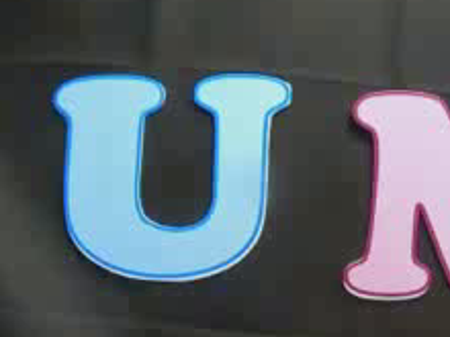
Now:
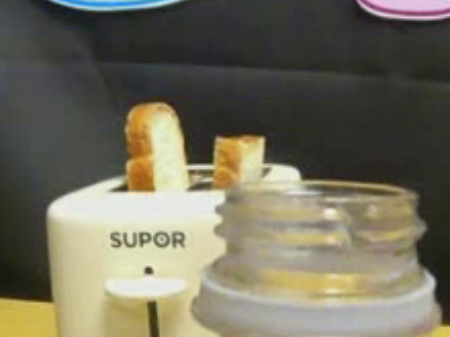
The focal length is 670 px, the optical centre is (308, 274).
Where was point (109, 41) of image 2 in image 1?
[146, 302]
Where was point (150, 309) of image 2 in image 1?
out of view
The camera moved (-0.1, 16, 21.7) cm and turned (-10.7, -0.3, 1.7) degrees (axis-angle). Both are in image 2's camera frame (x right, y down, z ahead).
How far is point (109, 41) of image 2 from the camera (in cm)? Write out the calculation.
In image 1: (146, 302)
Lens distortion: too large to triangulate
Depth by eye ~ 61.7 cm
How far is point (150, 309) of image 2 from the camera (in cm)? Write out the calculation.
In image 1: out of view, so can't triangulate
Depth by eye ~ 28.1 cm
